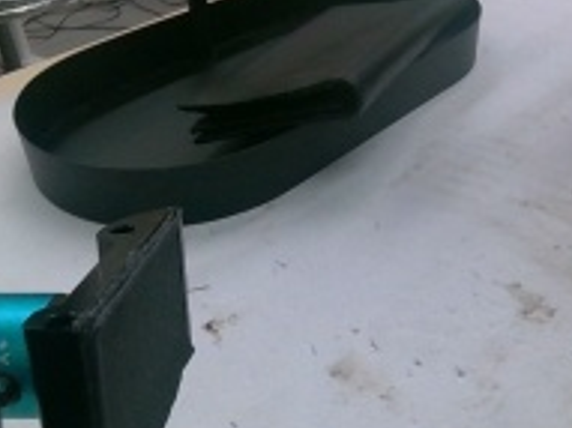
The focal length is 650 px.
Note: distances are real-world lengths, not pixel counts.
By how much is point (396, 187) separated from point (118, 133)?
15.5 centimetres

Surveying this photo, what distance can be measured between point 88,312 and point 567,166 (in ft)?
0.911

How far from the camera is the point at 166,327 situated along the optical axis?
0.102m

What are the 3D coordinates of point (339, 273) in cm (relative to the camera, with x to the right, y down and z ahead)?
(2.1, 2.4, 25.3)

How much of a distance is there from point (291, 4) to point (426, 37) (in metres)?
0.152

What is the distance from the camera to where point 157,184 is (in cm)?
27.2

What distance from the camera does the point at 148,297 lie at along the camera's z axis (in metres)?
0.094

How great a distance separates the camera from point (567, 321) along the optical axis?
0.224m

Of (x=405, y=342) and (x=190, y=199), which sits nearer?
(x=405, y=342)

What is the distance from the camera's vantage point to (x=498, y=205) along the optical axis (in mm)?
282

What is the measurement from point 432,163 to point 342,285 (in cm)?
9.8

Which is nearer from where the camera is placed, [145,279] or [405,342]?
[145,279]

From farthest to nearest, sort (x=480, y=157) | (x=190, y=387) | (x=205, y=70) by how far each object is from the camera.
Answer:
(x=205, y=70), (x=480, y=157), (x=190, y=387)

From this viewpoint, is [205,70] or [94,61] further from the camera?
[205,70]

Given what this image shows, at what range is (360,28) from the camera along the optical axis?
35.5 centimetres

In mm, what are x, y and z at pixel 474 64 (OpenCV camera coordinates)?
(118, -93, 402)

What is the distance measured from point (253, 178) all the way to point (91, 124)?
0.421ft

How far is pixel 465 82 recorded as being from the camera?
38.2 cm

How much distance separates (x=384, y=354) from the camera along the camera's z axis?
21.8 cm

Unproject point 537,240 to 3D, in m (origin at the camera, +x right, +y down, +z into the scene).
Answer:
(0.104, 0.011, 0.261)

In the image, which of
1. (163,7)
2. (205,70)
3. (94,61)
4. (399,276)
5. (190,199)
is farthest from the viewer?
(163,7)

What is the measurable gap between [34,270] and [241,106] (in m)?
0.111

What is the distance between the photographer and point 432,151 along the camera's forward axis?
32.2 cm
